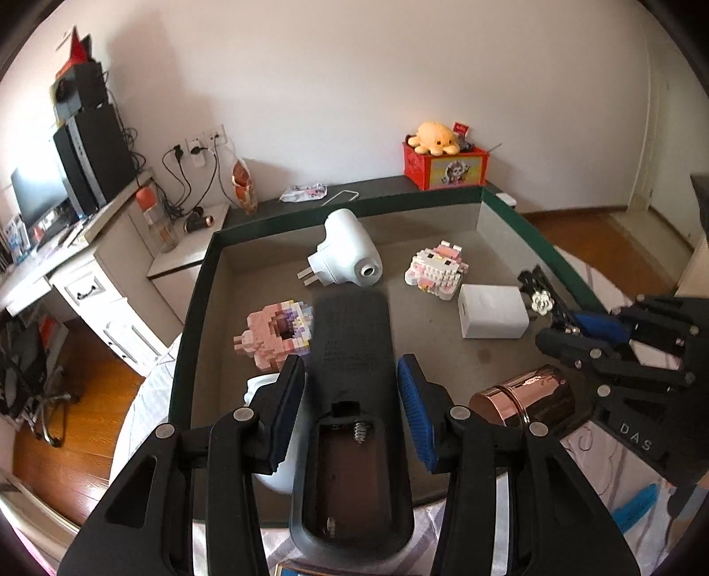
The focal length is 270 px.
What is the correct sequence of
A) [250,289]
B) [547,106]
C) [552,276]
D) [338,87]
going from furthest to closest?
[547,106], [338,87], [250,289], [552,276]

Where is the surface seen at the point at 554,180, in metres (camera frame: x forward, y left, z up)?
(1.299, -1.358, 0.726)

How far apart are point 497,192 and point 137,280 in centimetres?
141.8

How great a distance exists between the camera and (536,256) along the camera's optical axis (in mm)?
189

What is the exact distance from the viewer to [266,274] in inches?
9.96

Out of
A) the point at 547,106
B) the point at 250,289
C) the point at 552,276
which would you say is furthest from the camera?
the point at 547,106

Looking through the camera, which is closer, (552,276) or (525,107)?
(552,276)

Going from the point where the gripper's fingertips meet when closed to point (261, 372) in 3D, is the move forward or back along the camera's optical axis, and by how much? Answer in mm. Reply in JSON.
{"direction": "forward", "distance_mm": 52}

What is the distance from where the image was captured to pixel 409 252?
260 mm

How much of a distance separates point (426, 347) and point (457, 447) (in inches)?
4.88

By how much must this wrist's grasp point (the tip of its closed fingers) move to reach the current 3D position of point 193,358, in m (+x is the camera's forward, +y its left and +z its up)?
(0.019, 0.097, -0.008)

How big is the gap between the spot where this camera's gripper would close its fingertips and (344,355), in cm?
2.0

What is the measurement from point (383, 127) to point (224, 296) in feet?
3.481

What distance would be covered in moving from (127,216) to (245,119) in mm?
565

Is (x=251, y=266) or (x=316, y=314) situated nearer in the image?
(x=316, y=314)

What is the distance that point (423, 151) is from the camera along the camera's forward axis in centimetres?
90.6

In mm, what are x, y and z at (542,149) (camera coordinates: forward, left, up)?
(1136, -1141, 833)

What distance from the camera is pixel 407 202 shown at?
0.246m

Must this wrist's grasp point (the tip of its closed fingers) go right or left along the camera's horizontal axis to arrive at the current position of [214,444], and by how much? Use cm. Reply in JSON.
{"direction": "left", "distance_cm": 3.6}

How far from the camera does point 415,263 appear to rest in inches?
8.49

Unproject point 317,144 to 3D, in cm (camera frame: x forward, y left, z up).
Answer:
(98.7, 12.3, 59.3)

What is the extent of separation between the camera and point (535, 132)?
1.057 m

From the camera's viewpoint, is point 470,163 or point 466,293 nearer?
point 466,293

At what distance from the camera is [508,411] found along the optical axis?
4.14 inches

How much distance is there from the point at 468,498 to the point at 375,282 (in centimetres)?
19.2

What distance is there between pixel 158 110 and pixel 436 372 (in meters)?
1.221

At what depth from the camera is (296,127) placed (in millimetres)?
920
